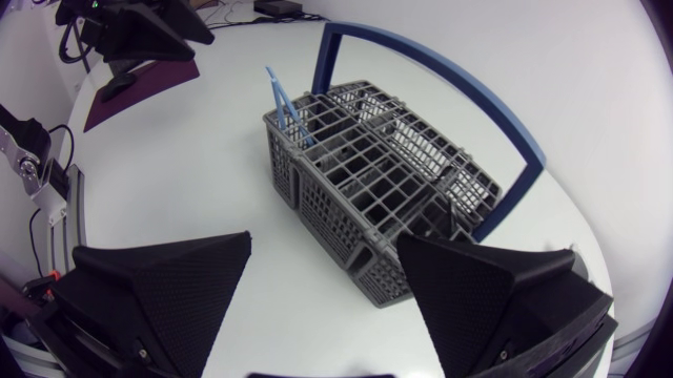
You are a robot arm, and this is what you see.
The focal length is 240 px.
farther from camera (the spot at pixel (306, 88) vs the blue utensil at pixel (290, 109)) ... spot at pixel (306, 88)
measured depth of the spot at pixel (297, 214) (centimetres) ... 29
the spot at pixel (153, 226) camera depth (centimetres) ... 26
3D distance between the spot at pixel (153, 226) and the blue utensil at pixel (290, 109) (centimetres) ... 24
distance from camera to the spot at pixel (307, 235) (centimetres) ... 28
